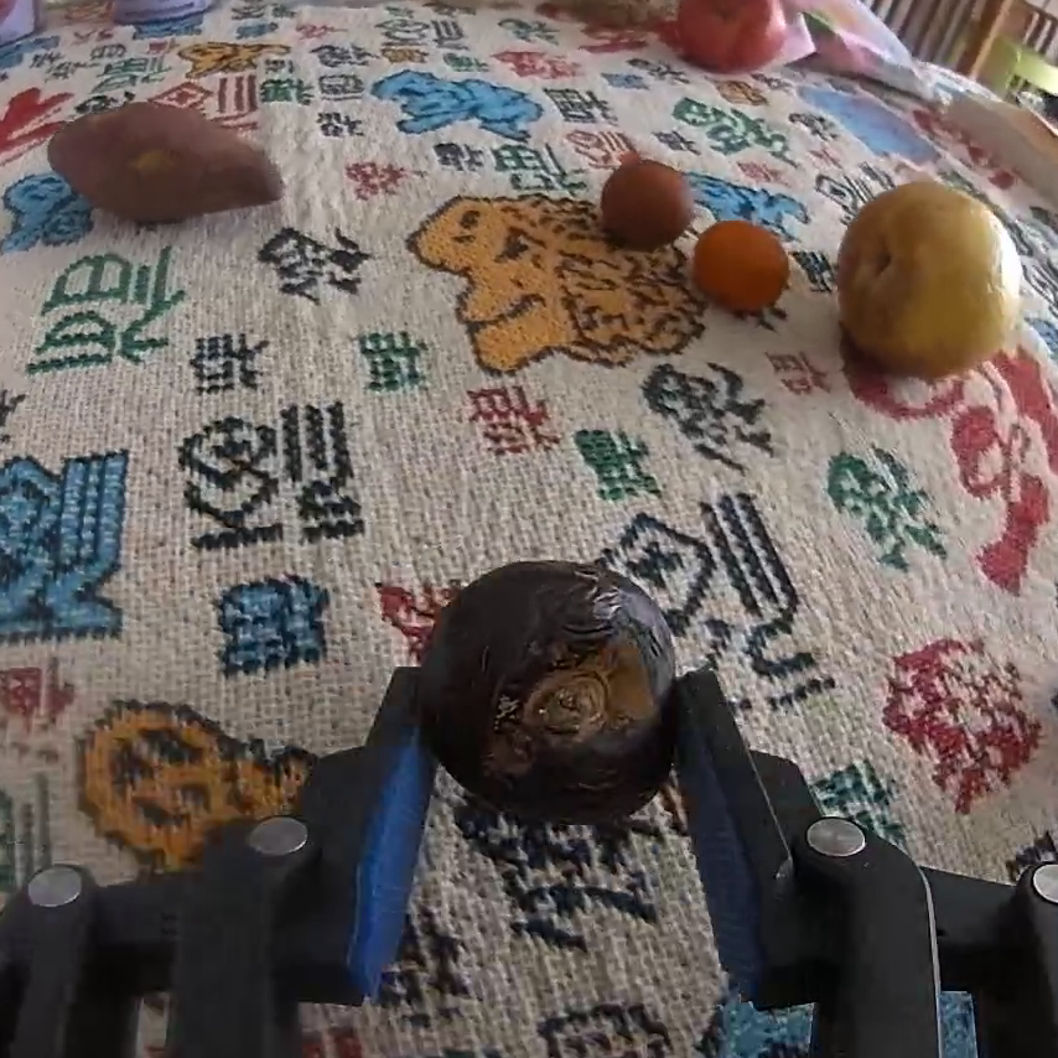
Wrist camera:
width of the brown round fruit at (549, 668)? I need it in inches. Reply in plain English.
Edge to edge, the brown round fruit at (549, 668) spans 1.4 inches.

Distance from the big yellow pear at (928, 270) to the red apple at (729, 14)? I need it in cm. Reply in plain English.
The red apple at (729, 14) and the big yellow pear at (928, 270) are 27.4 centimeters apart.

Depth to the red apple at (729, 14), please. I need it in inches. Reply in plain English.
Seen from the camera, the red apple at (729, 14) lies at a depth of 14.5 inches.

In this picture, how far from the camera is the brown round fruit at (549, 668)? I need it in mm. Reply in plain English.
Along the camera's viewing axis, the brown round fruit at (549, 668) is 100 millimeters out.

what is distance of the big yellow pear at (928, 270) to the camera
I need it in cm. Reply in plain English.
Relative to the camera, the big yellow pear at (928, 270) sits at a depth of 19.5 centimeters.

